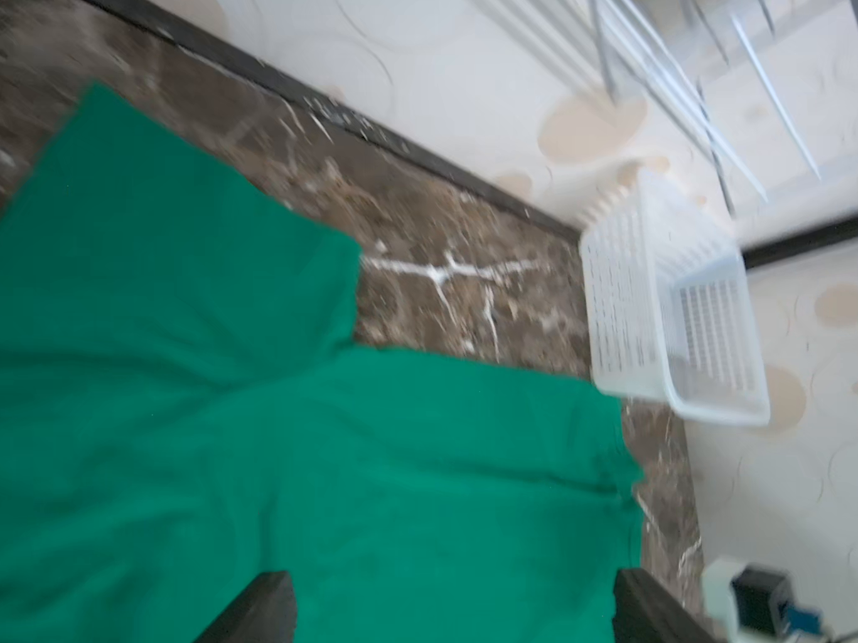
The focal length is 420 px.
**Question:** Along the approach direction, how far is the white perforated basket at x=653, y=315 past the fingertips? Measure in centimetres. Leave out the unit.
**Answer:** 32.7

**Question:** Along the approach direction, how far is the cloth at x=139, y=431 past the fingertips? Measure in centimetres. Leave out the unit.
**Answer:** 11.4

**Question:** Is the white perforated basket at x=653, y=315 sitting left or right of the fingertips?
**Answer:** right

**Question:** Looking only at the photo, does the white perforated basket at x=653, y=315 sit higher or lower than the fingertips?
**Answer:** higher

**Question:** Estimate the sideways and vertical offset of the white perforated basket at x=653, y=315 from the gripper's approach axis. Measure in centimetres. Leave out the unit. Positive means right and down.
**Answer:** [20.3, 7.3]

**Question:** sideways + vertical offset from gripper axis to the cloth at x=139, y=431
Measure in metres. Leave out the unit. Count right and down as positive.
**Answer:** [-0.160, 0.045]

